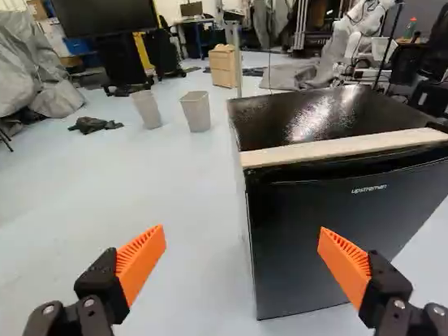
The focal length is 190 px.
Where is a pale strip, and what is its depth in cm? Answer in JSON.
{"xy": [349, 147], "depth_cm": 36.8}
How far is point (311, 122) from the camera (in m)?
0.474
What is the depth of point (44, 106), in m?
3.095
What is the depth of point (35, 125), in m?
2.922
